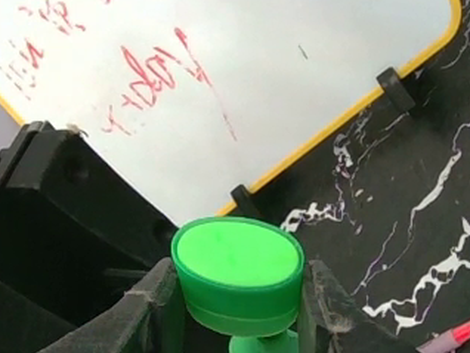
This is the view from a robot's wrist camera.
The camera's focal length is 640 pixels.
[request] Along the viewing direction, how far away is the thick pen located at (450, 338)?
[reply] approx. 38.0 cm
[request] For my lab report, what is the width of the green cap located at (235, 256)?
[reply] approx. 2.4 cm
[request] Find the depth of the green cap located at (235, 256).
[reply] approx. 12.5 cm
